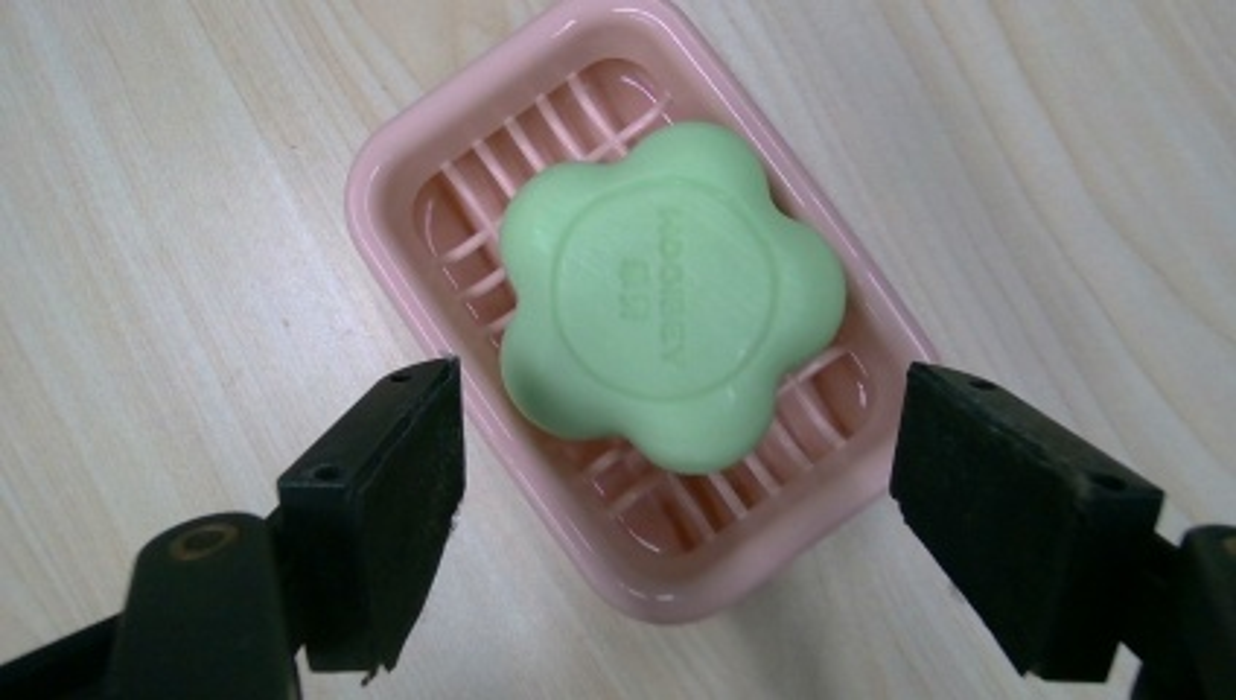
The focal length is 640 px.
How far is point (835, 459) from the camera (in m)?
0.14
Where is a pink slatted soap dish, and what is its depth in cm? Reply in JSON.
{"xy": [438, 161], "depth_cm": 13.8}
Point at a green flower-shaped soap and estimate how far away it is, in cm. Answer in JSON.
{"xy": [674, 296], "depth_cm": 11.0}
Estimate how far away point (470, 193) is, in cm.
14.4
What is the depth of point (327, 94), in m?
0.17
